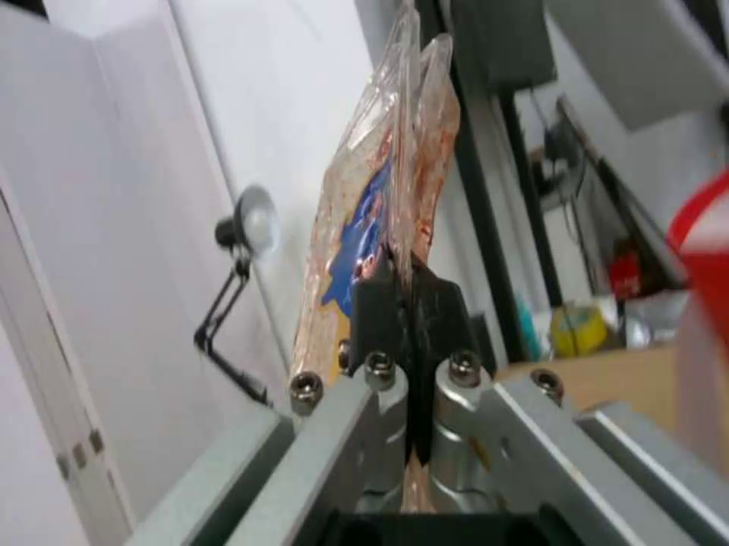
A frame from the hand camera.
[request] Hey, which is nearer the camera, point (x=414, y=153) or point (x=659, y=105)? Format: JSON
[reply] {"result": "point (x=414, y=153)"}
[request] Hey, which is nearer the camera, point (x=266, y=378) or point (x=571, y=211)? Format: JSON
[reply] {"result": "point (x=266, y=378)"}
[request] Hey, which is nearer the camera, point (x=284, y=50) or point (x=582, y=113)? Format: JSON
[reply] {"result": "point (x=284, y=50)"}
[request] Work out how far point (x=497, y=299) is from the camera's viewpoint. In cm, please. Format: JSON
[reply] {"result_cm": 86.0}
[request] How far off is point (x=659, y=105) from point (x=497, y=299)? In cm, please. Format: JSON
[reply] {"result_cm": 118.4}
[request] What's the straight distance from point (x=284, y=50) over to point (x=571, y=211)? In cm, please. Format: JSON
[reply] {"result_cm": 138.6}
